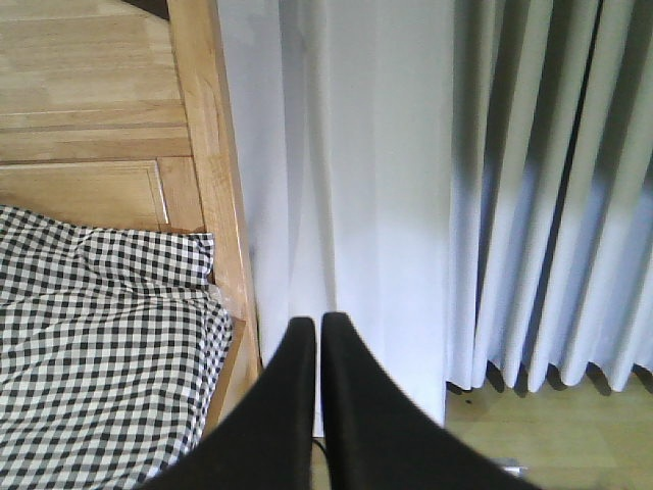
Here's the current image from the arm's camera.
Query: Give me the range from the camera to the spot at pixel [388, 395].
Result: 8.3 centimetres.
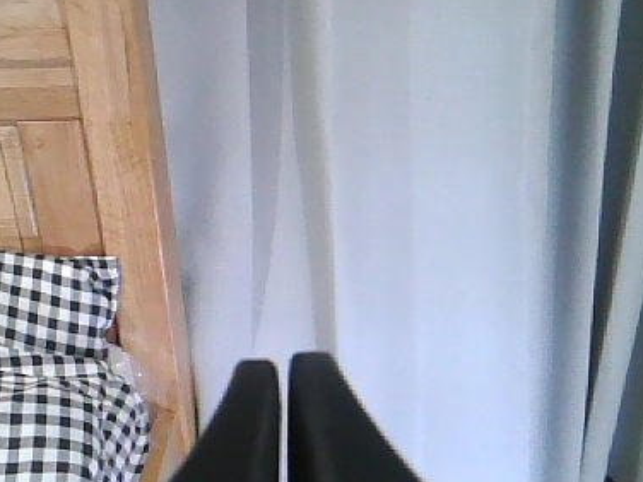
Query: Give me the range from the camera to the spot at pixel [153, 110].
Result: 79.3 centimetres.
